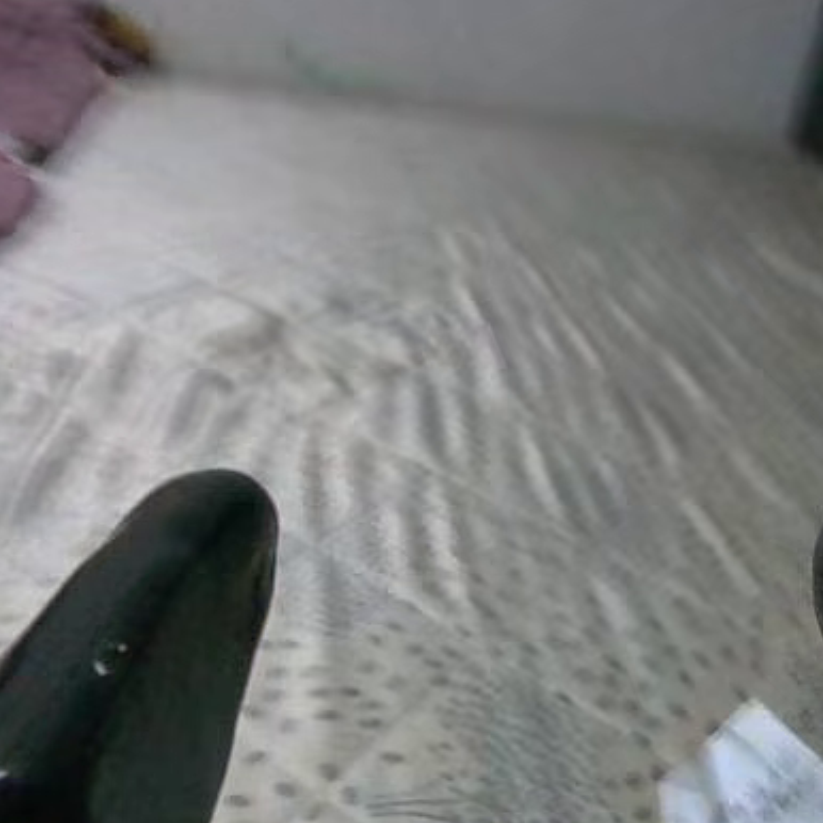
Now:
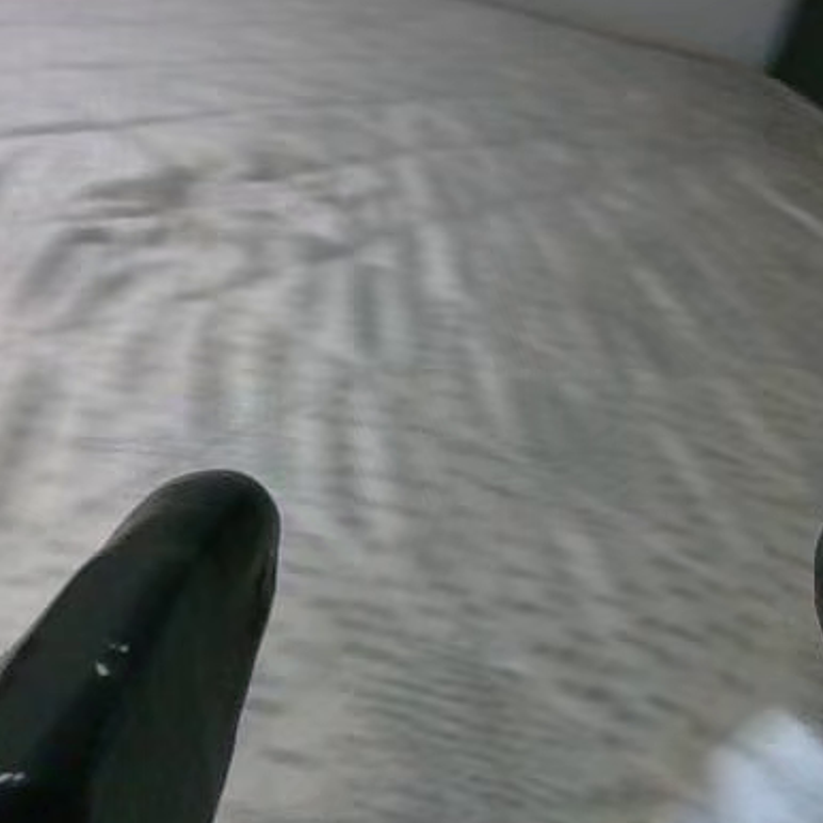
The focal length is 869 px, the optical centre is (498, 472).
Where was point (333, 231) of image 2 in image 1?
[400, 352]
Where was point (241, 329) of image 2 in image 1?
[334, 443]
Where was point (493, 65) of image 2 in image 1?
[529, 179]
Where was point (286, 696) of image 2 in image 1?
[390, 716]
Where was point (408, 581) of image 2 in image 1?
[478, 630]
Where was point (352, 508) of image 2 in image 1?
[431, 577]
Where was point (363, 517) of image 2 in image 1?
[440, 583]
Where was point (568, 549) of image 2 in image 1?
[604, 597]
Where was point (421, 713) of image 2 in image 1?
[492, 725]
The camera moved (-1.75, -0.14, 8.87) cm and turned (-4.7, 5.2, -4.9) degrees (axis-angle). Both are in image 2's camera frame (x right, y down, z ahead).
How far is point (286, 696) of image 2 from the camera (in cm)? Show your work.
Same point in image 1: (390, 716)
Lens distortion: small
Without the rotation = (390, 716) rotated by (4.7, -5.2, 4.9) degrees = (294, 631)
Disparity in y = 631 - 696 = -65 px
Pixels from centre = 631 - 472 = 159 px
Depth = (focal length * move down - pixels from centre * move ahead) / disparity = (869 * (-0.14) - 159 * 8.87) / (-65) = (-121.66 - 1410.33) / (-65) = -1531.99 / (-65) = 23.6 cm
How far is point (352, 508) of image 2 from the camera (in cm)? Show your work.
Same point in image 1: (431, 577)
Lens distortion: small
Without the rotation = (431, 577) rotated by (4.7, -5.2, 4.9) degrees = (346, 497)
Disparity in y = 497 - 508 = -11 px
Pixels from centre = 497 - 472 = 25 px
Depth = (focal length * move down - pixels from centre * move ahead) / disparity = (869 * (-0.14) - 25 * 8.87) / (-11) = (-121.66 - 221.75) / (-11) = -343.41 / (-11) = 31.2 cm
